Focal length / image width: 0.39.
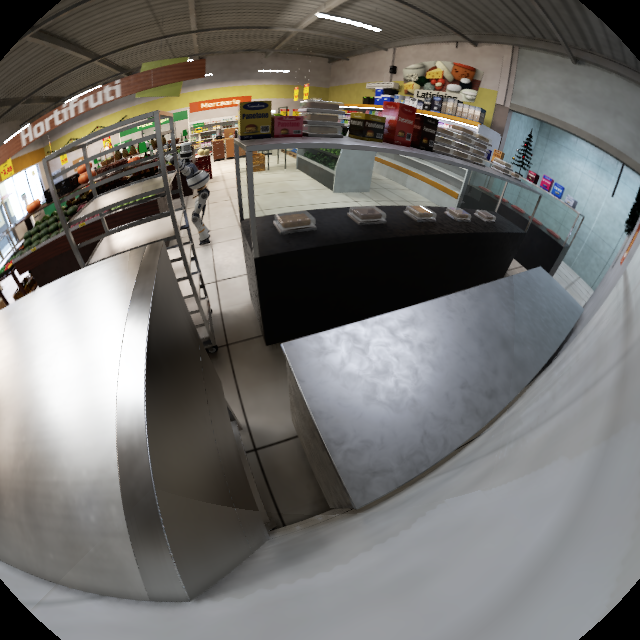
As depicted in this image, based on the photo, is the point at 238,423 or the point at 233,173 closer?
the point at 238,423

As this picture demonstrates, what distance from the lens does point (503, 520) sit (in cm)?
9.3

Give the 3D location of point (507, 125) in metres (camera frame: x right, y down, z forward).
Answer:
(4.204, -4.361, 3.163)

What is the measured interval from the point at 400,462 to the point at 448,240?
1941mm

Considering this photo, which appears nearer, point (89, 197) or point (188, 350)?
point (188, 350)

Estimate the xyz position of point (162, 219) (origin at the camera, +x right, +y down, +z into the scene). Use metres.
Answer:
(-1.024, -0.653, 1.294)

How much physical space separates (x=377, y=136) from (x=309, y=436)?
1.859 meters

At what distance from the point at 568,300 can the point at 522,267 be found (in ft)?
9.071

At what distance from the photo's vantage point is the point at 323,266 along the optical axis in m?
1.602

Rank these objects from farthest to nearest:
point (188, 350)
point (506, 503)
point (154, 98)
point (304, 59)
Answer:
point (304, 59) → point (154, 98) → point (188, 350) → point (506, 503)

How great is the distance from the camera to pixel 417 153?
1212 mm

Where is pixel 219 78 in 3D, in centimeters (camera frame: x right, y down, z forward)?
(-431.5, -1036.8, 636.9)

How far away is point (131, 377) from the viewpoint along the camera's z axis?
0.285m

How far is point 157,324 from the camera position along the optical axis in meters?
0.403

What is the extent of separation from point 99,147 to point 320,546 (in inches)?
545.65

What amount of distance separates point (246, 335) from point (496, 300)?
1.851 m

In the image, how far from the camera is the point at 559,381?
34.1 cm

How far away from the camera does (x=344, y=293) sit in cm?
187.5

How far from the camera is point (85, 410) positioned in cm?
23.2

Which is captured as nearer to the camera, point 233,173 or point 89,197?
point 89,197

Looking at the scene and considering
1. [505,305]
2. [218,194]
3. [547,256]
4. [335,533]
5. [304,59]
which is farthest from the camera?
[304,59]

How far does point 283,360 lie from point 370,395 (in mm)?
1175

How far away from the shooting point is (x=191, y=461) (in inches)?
13.67
